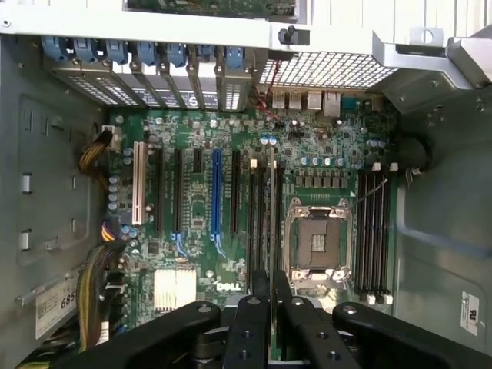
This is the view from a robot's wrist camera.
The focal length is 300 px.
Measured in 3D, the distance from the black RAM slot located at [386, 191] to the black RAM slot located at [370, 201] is two centimetres.
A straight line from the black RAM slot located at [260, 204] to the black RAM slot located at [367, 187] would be twelve centimetres long.
